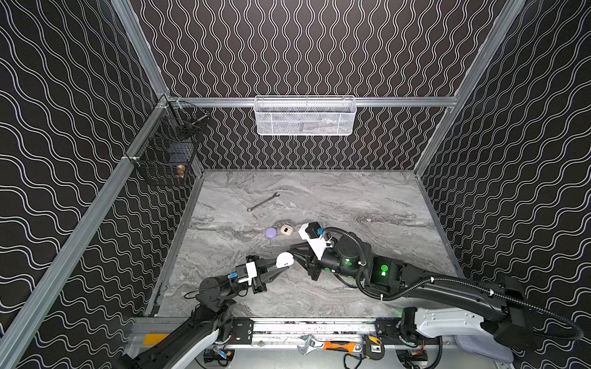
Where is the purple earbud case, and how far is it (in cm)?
(271, 232), 98.0 cm
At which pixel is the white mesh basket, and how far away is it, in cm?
(310, 115), 103.6 cm
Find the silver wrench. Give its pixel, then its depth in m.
(248, 209), 1.069 m
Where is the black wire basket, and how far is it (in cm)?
(169, 152), 92.7 cm
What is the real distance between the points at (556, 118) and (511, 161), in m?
0.149
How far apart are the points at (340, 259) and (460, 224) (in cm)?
70.5
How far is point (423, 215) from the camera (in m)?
1.059
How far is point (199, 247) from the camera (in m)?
0.953
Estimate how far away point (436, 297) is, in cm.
46.6
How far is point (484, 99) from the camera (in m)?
0.823
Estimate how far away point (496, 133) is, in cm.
76.7
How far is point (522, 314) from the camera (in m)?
0.404
